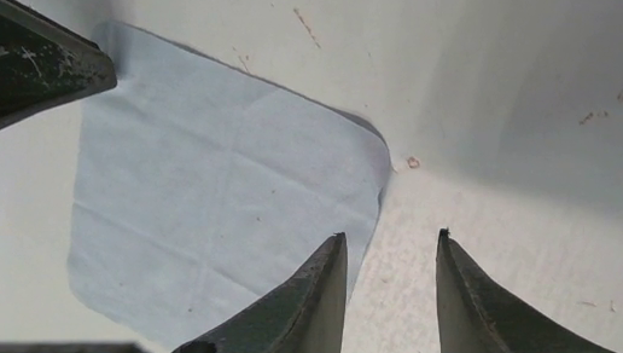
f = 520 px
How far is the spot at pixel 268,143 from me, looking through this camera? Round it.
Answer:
8 in or so.
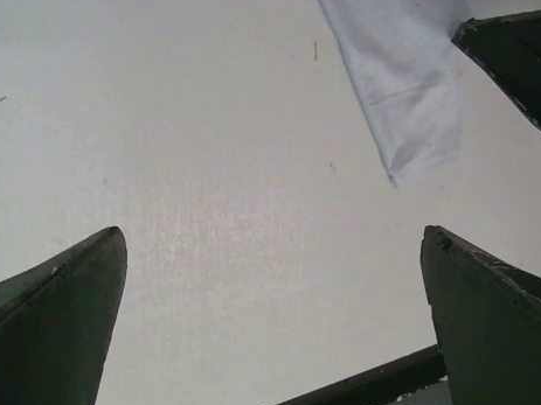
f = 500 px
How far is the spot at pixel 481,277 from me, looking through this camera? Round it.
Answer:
4 in or so.
